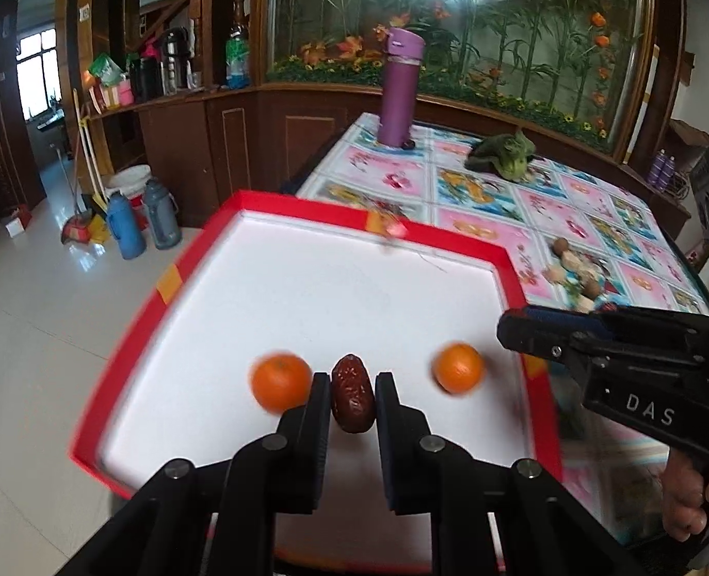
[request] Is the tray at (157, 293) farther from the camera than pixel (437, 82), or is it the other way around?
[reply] It would be pixel (437, 82).
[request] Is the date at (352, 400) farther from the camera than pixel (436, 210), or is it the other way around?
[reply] It would be pixel (436, 210).
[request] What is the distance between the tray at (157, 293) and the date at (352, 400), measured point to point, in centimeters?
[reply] Approximately 15.1 centimeters.
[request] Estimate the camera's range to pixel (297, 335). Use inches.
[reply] It's 8.0 inches away.
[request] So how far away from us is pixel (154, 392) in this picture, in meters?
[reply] The camera is 0.157 meters from pixel (154, 392).
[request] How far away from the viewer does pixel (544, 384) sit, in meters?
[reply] 0.173 meters or so.
